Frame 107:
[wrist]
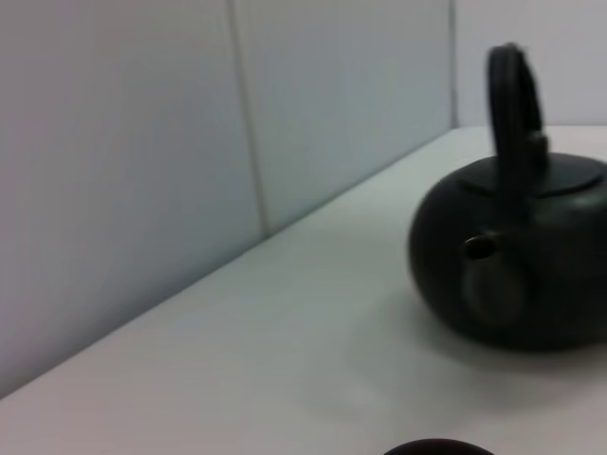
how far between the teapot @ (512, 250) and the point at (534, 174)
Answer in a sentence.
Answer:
The distance is about 0.050 m.
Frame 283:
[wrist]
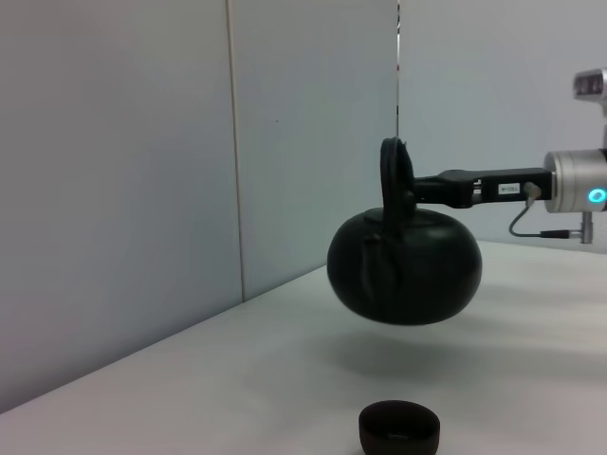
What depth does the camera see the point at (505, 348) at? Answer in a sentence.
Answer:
The camera is 0.537 m from the point at (505, 348).
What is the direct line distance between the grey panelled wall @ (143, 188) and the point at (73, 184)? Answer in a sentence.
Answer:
They're about 0.074 m apart.
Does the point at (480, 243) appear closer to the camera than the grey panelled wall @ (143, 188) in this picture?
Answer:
no
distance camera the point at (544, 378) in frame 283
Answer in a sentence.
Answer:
It's roughly 0.478 m from the lens.
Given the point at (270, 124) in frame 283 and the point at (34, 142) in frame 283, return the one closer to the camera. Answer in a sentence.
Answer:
The point at (34, 142) in frame 283 is nearer the lens.
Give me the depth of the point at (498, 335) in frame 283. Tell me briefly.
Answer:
Depth: 0.565 m.
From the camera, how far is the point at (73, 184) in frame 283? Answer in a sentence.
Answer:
Its depth is about 0.495 m.
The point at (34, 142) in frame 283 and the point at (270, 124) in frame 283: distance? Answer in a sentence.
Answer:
They're about 0.298 m apart.
